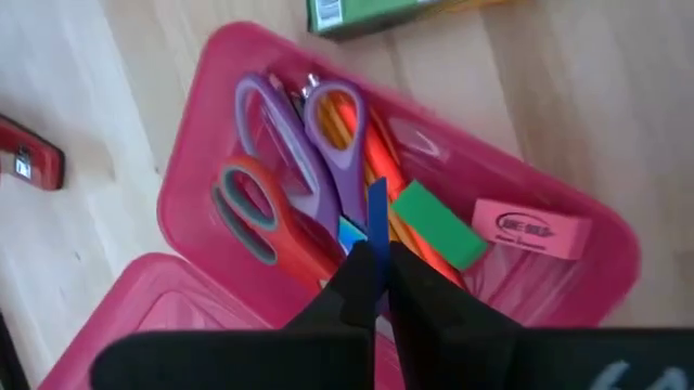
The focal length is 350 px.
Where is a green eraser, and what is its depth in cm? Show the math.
Location: (420, 209)
Edges: (401, 193), (476, 259)
Size in the image = √((476 - 401)² + (259 - 193)²) = 100 px
Actual size ≈ 4.8 cm
Distance from the camera = focal length × actual size / size in the image = 350 × 4.8 / 100 = 16.8 cm
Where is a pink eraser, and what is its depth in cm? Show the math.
Location: (550, 233)
Edges: (526, 248), (534, 209)
Size in the image = √((534 - 526)² + (248 - 209)²) = 40 px
Actual size ≈ 1.8 cm
Distance from the camera = focal length × actual size / size in the image = 350 × 1.8 / 40 = 15.8 cm
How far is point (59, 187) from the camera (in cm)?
30.3
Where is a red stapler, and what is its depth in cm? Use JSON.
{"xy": [35, 158], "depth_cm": 29.3}
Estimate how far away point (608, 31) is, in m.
0.148
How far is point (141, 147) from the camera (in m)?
0.262
